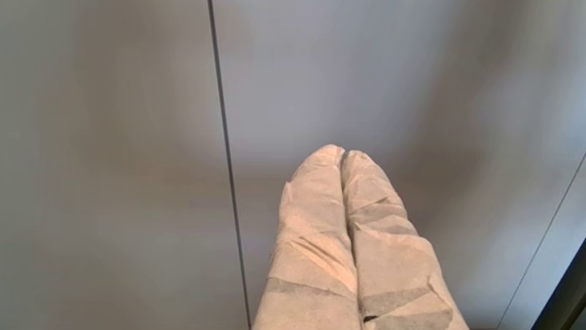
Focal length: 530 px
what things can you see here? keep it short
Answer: two wrapped gripper fingers, grey panels, thin dark seams
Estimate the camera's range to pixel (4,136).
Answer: Roughly 63.0 cm.
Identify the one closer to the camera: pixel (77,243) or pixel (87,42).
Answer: Pixel (87,42).
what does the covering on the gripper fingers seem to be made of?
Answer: it looks like wrinkled beige tape, maybe masking tape.
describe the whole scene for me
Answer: two gripper fingers covered in wrinkled beige wrapping come up from the bottom of the view, with their tips close together. behind them is a smooth, plain grey surface split by thin dark lines, with soft brownish shading across it. there's a darker strip in the lower right corner.
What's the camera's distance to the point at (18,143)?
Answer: Roughly 63.9 cm.
